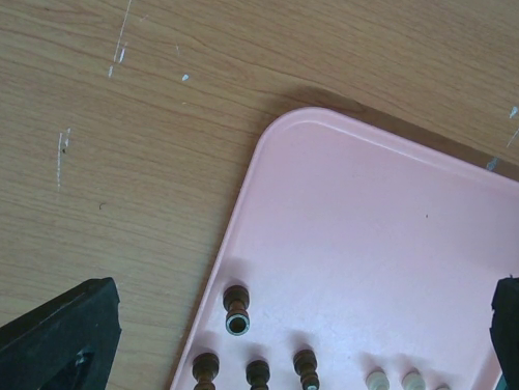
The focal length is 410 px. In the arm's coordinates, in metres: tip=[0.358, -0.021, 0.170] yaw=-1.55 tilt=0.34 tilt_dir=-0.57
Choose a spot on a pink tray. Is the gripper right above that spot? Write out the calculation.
Pink tray: at (370, 243)
Spot straight below the gripper: (257, 176)
Gap right in the image ≈ 0.073 m
Gap up in the image ≈ -0.047 m
Image right, in the arm's axes = (cos(yaw), sin(yaw)) = (cos(-1.55), sin(-1.55)) = (0.021, -1.000)
Image up, in the arm's axes = (-sin(yaw), cos(yaw)) = (1.000, 0.021)
Move = gap right · image right + gap up · image up = 0.073 · (0.021, -1.000) + (-0.047) · (1.000, 0.021) = (-0.045, -0.074) m
New position = tip + move = (0.358, -0.021) + (-0.045, -0.074) = (0.313, -0.095) m
Distance to move = √((-0.045)² + (-0.074)²) = 0.087 m
Lined up (within 0.02 m)? 0.087 ≥ 0.02, so no
